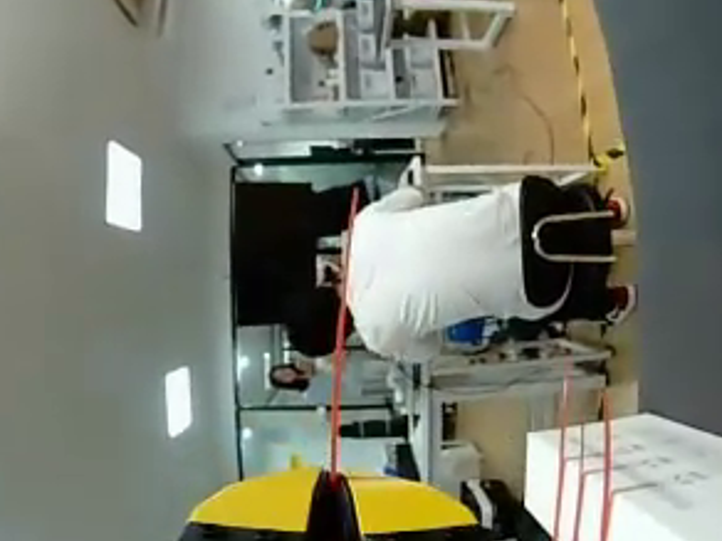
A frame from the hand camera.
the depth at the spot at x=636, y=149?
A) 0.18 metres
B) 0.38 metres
B)
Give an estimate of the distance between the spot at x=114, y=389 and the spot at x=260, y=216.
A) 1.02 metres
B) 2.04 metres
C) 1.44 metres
B)
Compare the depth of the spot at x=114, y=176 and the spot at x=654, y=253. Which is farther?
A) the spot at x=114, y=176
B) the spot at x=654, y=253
A)
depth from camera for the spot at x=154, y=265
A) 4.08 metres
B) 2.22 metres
A)
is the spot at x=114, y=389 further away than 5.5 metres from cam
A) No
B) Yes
A)
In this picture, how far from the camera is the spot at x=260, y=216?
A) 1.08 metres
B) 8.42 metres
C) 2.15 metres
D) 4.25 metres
C)
